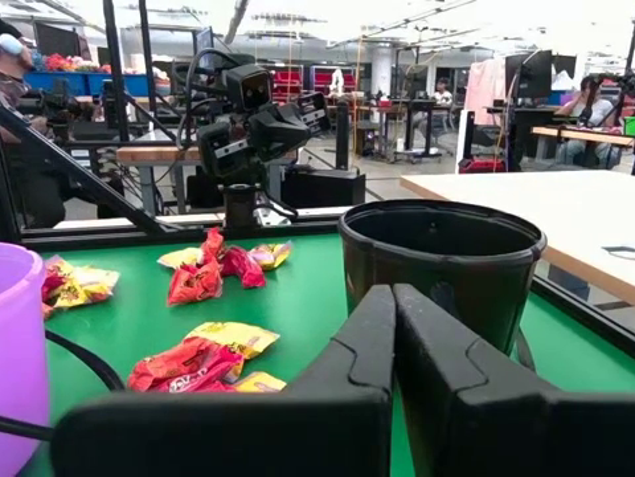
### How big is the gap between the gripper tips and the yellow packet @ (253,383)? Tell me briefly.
My estimate: 294 millimeters.

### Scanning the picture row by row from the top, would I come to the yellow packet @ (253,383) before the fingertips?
No.

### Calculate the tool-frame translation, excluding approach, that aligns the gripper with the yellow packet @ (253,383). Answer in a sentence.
Move the gripper 92 millimeters left and 192 millimeters down.

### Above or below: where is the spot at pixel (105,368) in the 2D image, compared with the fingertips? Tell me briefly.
In the 2D image, the spot at pixel (105,368) is below the fingertips.

